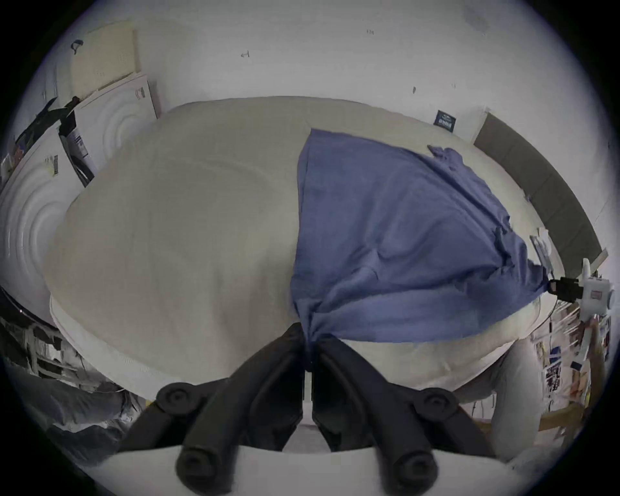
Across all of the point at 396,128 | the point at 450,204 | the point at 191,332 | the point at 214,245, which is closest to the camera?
the point at 191,332

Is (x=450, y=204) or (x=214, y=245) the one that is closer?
(x=214, y=245)

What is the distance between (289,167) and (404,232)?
22.9 cm

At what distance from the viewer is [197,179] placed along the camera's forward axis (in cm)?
28.6

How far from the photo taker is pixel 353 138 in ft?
1.30

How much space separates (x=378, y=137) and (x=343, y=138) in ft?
0.51

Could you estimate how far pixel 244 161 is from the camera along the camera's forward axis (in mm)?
319

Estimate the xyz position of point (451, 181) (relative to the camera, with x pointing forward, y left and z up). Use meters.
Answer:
(0.354, -0.356, 0.169)

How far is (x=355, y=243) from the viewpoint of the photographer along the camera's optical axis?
0.23 m

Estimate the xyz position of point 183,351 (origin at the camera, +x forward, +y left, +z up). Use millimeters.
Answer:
(152, 143, -115)

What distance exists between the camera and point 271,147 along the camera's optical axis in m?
0.36

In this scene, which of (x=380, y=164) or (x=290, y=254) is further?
(x=380, y=164)

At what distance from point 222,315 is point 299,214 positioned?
0.541ft

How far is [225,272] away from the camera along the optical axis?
201mm

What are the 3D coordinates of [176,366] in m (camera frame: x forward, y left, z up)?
(0.142, 0.151, -0.133)

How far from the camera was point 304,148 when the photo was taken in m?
0.36

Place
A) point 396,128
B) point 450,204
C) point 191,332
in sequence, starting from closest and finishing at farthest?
point 191,332 → point 450,204 → point 396,128

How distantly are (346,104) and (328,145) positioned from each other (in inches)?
24.56

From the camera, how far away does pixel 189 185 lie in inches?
10.87

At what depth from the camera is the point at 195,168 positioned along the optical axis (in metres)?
0.30

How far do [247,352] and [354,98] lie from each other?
1.19m

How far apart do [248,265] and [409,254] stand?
209 millimetres

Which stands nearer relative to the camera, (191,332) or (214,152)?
(191,332)
